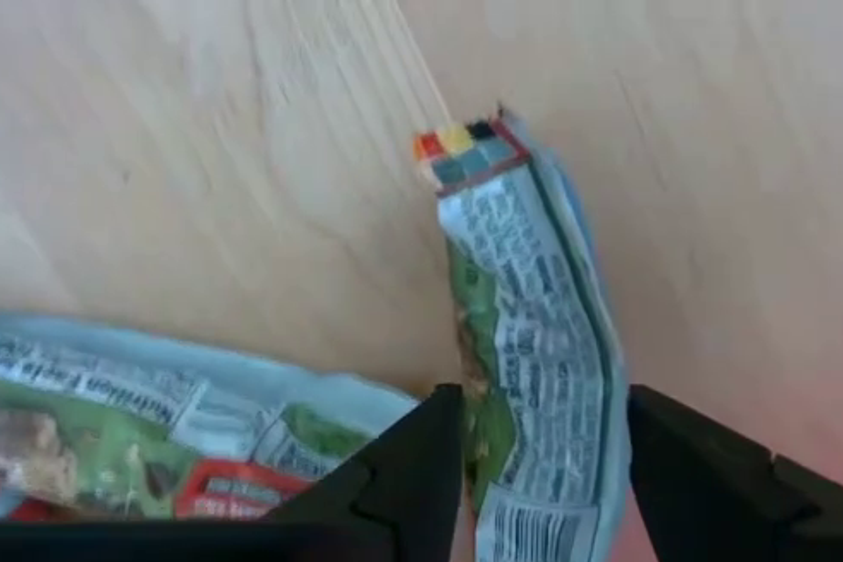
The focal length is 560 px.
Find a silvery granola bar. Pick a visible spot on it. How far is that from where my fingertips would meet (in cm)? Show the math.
Where the fingertips would meet: at (544, 405), depth ≈ 10.9 cm
Silvery granola bar: at (532, 345), depth ≈ 10.1 cm
Ahead = object depth - fingertip depth = 10.1 - 10.9 = -0.8 cm
Right of the fingertips ≈ -0.3 cm
Down from the fingertips ≈ -1.2 cm
Total distance = √(ahead² + right² + down²) = √((-0.8)² + (-0.3)² + (-1.2)²) = 1.5 cm
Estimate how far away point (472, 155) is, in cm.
9.3
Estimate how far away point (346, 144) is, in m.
0.123
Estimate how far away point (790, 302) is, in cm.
13.7
